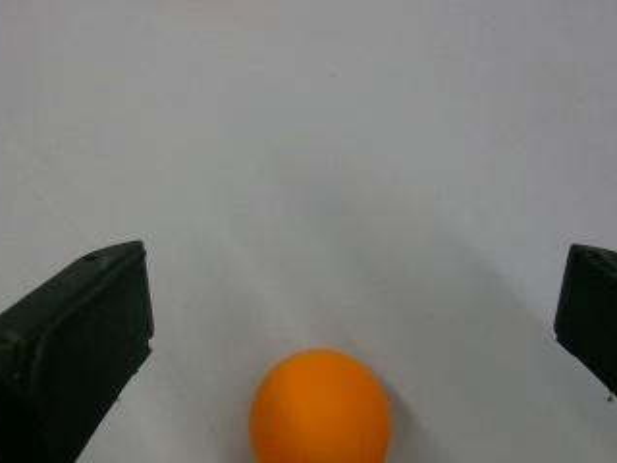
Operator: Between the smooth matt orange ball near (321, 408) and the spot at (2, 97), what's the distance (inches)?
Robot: Roughly 7.9 inches.
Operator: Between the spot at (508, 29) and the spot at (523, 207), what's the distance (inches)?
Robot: Roughly 4.6 inches.
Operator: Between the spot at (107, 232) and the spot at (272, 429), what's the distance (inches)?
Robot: Roughly 4.1 inches.
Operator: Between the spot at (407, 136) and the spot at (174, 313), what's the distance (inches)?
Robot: Roughly 5.0 inches.
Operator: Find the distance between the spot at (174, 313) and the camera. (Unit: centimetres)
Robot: Roughly 15.2 centimetres.
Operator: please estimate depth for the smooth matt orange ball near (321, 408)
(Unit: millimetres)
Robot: Roughly 106 millimetres.
